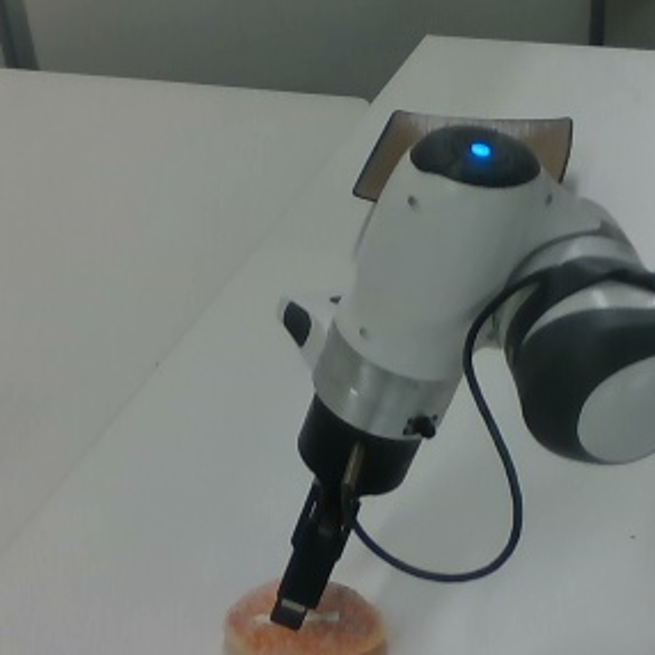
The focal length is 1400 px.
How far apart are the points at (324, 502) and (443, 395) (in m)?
0.11
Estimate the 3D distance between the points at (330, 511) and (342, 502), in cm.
1.1
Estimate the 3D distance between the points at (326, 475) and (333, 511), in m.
0.03
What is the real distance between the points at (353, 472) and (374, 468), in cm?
1.3
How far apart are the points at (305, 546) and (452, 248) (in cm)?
21.6
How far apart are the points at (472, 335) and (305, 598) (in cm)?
20.1
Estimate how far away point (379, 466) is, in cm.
85.7
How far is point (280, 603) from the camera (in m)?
0.92
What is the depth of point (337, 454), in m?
0.85
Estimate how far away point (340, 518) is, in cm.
87.8
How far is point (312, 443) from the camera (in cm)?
86.6
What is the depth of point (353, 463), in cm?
85.5
